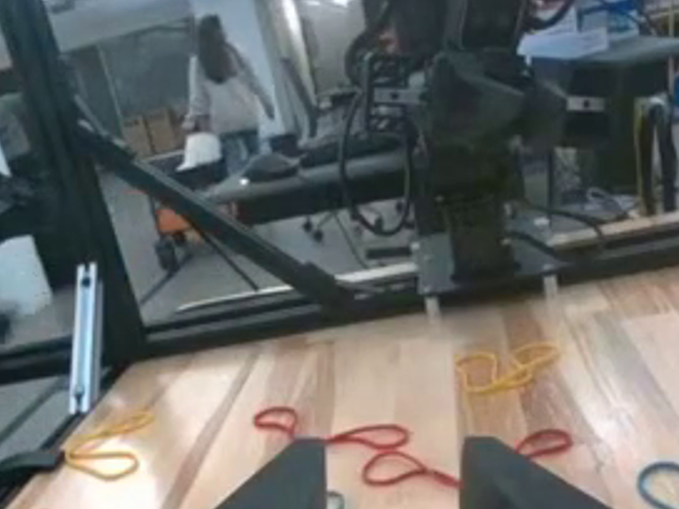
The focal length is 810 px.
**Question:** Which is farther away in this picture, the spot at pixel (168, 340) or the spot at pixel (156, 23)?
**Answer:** Probably the spot at pixel (156, 23).

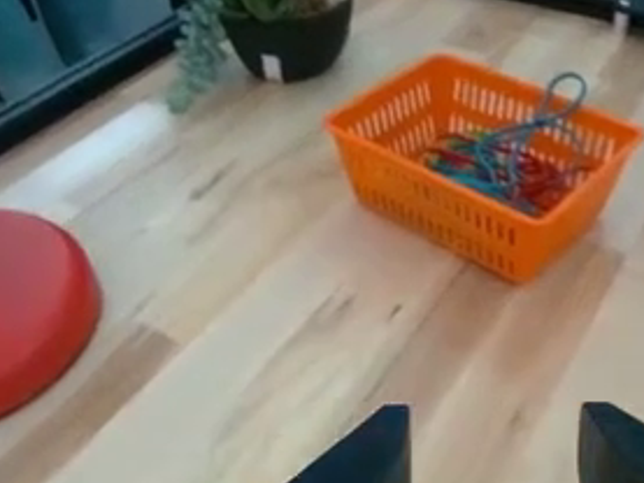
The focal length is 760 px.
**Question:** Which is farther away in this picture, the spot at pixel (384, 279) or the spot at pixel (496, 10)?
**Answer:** Probably the spot at pixel (496, 10).

